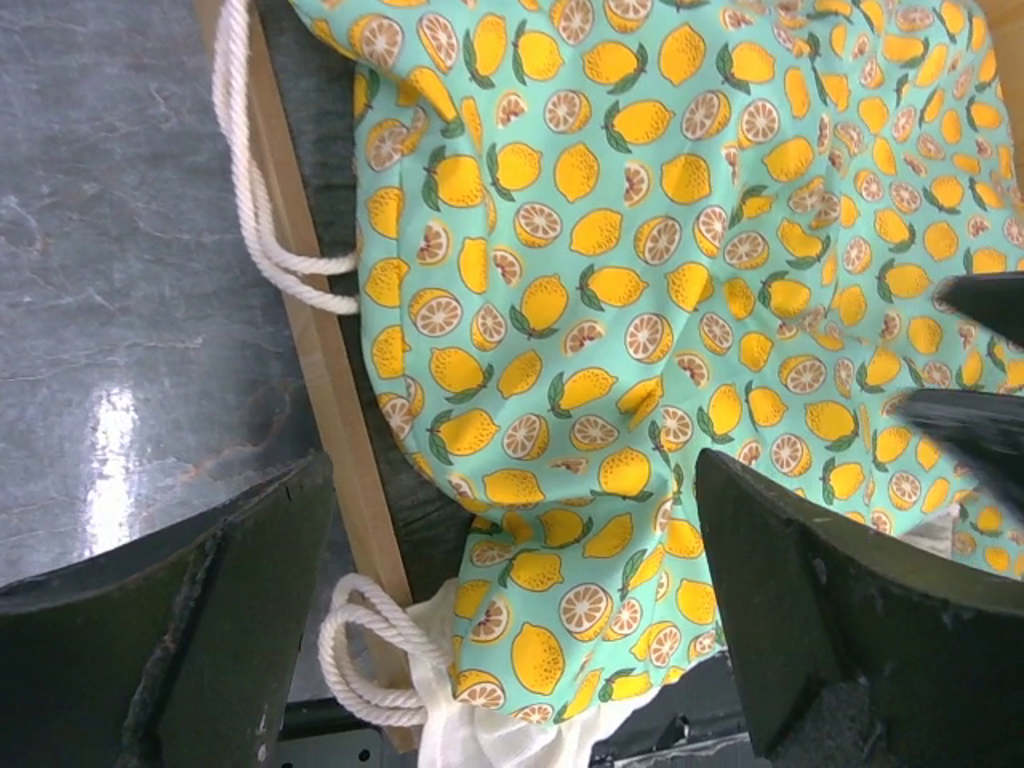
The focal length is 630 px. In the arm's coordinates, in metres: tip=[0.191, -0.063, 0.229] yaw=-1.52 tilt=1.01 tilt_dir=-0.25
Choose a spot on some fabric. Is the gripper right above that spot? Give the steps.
Fabric: pixel (663, 231)
Going straight down, the gripper lands at: (375, 452)
Offset right in the picture ≈ 0.097 m
Offset up in the picture ≈ 0.090 m
Picture right, in the arm's axes = (cos(yaw), sin(yaw)) = (cos(-1.52), sin(-1.52)) = (0.051, -0.999)
Picture up, in the arm's axes = (-sin(yaw), cos(yaw)) = (0.999, 0.051)
Move = offset right × picture right + offset up × picture up = 0.097 × (0.051, -0.999) + 0.090 × (0.999, 0.051) = (0.095, -0.092) m
Target = tip + move = (0.191, -0.063) + (0.095, -0.092) = (0.286, -0.155) m
Length of the move = √(0.095² + (-0.092)²) = 0.132 m
Lined up (within 0.02 m)? 0.132 ≥ 0.02, so no
